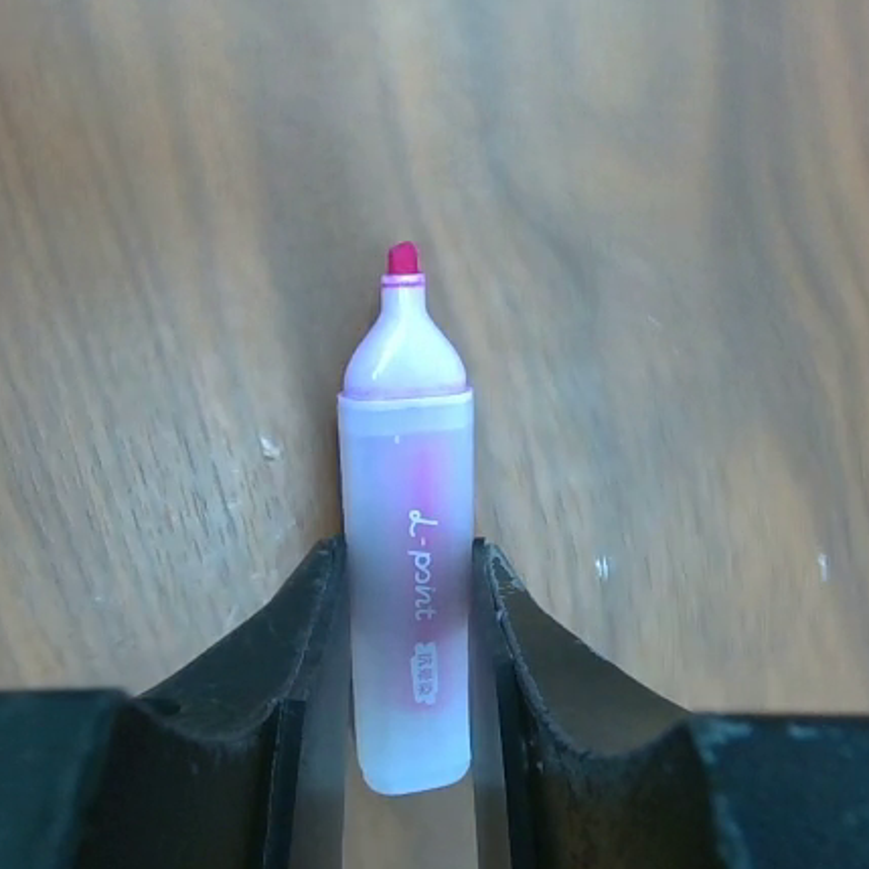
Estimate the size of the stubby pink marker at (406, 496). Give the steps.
Physical size ~ 10.1 cm
Edge pixels: (406, 244), (406, 793)
Apparent size = 793 - 244 = 549 px
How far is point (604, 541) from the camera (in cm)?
16.3
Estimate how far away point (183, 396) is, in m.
0.153
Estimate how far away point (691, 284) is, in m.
0.154
